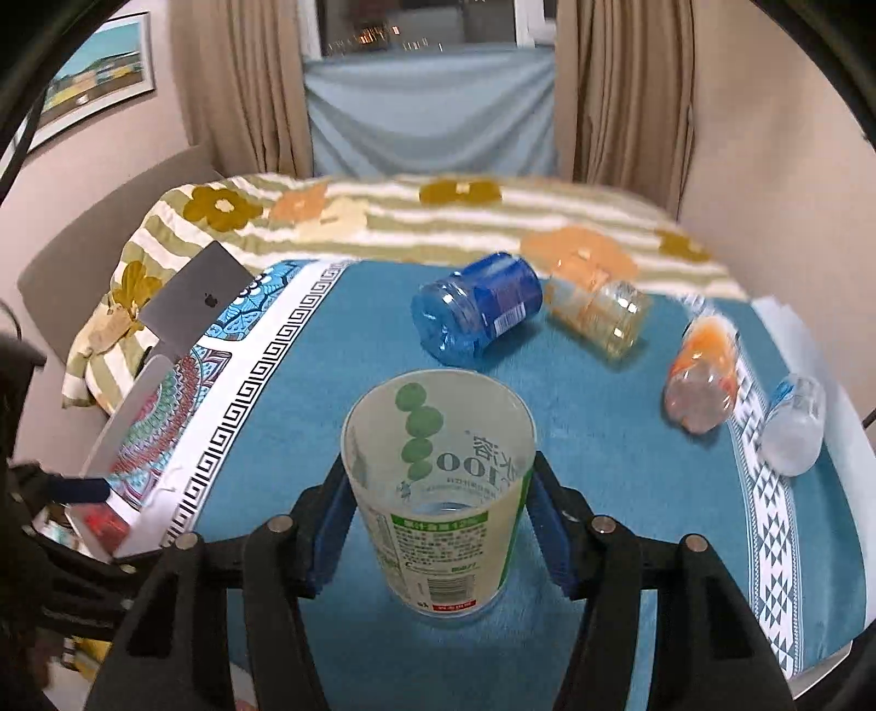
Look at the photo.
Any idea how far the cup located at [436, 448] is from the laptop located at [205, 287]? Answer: Roughly 0.691 m in a straight line.
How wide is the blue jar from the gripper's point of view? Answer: It measures about 0.055 m.
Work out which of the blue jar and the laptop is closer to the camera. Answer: the blue jar
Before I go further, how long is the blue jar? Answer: Maybe 0.103 m.
